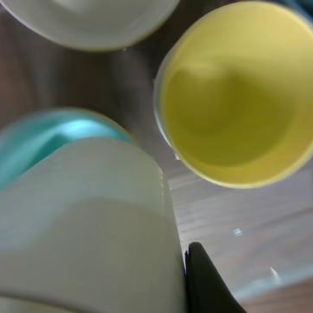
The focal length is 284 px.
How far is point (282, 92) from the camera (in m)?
0.15
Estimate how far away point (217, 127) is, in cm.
20.4
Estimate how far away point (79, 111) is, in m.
0.23
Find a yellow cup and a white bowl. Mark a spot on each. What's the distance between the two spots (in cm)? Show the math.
Yellow cup: at (243, 90), depth ≈ 19.2 cm
White bowl: at (87, 13), depth ≈ 19.8 cm
Gap in the image plane ≈ 12.2 cm
Depth gap = 19.8 - 19.2 = 0.6 cm
Straight-line distance = sqrt(gap in the image plane^2 + depth gap^2) = sqrt(12.2^2 + 0.6^2) = 12.2 cm
